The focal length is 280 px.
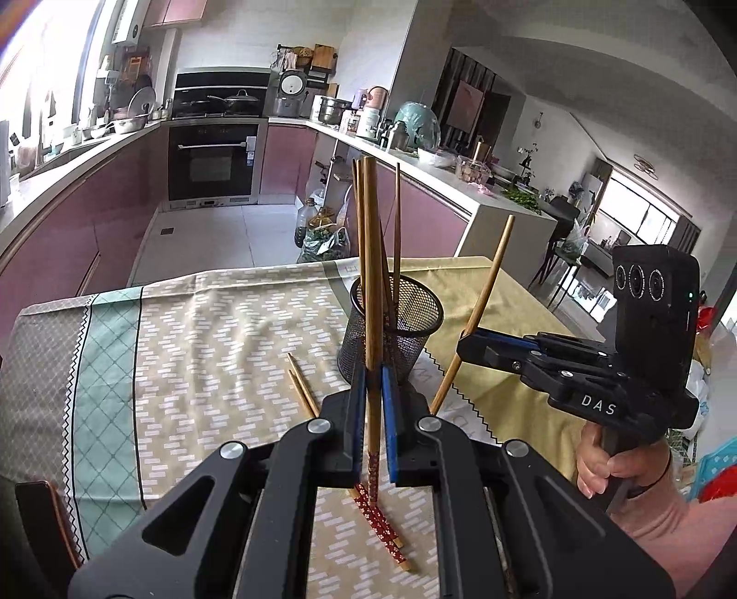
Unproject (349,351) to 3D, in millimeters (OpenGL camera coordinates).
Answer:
(-22, -53, -276)

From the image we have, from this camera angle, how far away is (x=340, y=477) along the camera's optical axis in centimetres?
6.7

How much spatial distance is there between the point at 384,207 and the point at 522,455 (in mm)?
1232

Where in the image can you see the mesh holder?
[395,332]

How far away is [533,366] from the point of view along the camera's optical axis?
0.140 m

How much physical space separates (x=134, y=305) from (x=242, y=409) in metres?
0.211

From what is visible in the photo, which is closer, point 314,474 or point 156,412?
point 314,474

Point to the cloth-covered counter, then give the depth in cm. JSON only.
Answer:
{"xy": [221, 322], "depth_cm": 30.5}

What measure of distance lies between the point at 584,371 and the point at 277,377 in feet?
0.872

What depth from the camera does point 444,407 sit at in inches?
11.43

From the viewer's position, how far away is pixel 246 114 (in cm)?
181.7

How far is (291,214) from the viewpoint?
2275mm

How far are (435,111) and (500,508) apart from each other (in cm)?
389.8

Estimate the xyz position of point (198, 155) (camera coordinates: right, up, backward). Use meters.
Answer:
(-1.382, 1.131, -1.747)

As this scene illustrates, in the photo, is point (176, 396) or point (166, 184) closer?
point (176, 396)

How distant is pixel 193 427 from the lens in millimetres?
199

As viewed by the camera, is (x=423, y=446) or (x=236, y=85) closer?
(x=423, y=446)

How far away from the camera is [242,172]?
6.684 feet

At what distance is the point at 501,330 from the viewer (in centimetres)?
43.2
